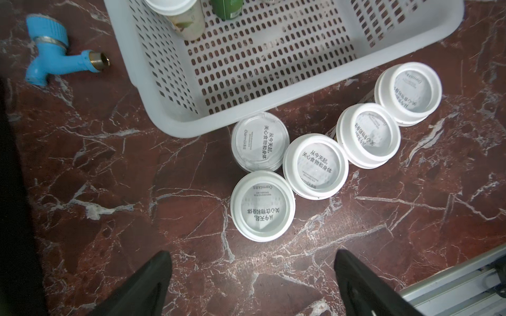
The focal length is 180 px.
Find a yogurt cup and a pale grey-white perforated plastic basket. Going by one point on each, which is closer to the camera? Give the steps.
Yogurt cup: at (262, 200), depth ≈ 19.7 cm
Pale grey-white perforated plastic basket: at (292, 46), depth ≈ 28.3 cm
Depths: 19.7 < 28.3
Answer: yogurt cup
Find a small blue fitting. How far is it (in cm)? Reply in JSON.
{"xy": [46, 30], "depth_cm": 24.0}
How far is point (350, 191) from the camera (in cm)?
27.2
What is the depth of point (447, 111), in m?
0.29
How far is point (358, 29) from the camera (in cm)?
28.5
